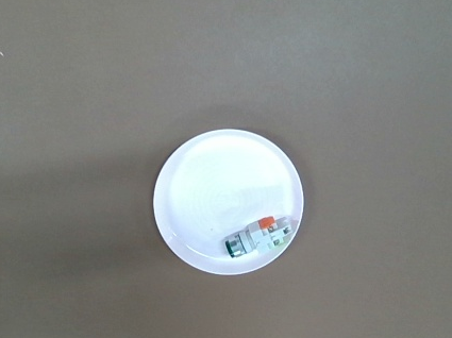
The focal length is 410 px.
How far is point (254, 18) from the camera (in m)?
0.465
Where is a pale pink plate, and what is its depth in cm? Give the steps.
Pixel: (215, 190)
Endpoints: (153, 202), (304, 202)
Apparent size = 304 - 153 = 151 px
True size ~ 18.7 cm
Distance = focal length * true size / apparent size = 410 * 18.7 / 151 = 50.8 cm
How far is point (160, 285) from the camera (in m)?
0.556
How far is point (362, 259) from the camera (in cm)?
54.4
